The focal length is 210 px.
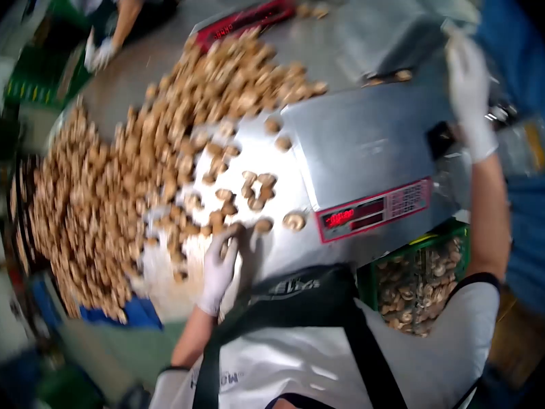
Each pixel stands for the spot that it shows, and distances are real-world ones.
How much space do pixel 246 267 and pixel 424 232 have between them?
1.631ft

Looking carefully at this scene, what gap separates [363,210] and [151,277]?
64.7 centimetres

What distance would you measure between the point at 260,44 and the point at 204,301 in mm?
639

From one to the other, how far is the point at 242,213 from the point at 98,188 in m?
0.470

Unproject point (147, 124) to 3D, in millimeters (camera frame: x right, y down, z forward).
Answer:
(-328, -213, 453)

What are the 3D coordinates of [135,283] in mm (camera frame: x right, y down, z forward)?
(-469, 272, 571)

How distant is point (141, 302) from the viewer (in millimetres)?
573

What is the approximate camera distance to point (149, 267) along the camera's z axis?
566 mm

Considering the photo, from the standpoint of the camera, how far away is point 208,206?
540mm

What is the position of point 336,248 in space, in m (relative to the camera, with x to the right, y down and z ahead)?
(0.163, 0.110, 0.503)

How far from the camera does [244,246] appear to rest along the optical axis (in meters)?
0.526

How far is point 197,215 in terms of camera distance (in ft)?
1.770

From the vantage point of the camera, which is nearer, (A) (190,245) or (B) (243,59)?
(B) (243,59)

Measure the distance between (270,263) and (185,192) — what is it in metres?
0.291

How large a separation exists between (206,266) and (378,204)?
0.381 m

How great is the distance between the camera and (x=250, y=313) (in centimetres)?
31.9

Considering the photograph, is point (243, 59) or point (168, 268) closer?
point (243, 59)

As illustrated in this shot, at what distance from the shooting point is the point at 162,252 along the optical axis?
561 millimetres

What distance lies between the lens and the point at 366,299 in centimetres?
51.3

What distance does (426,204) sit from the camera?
0.416 metres
